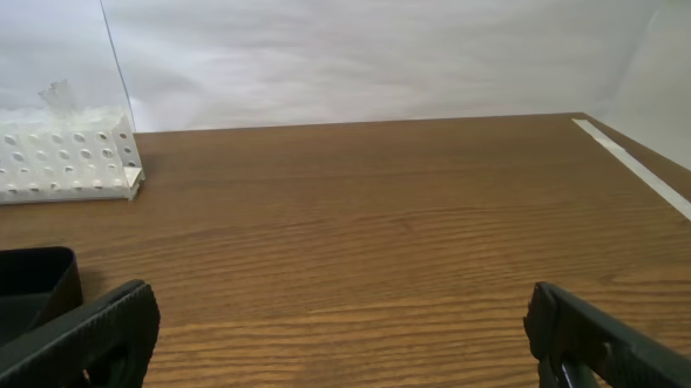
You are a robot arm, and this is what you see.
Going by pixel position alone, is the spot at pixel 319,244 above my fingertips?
yes
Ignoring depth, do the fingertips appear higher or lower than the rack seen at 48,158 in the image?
lower
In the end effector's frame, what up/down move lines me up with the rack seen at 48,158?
down: 9.5 cm
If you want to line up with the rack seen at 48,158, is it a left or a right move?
left
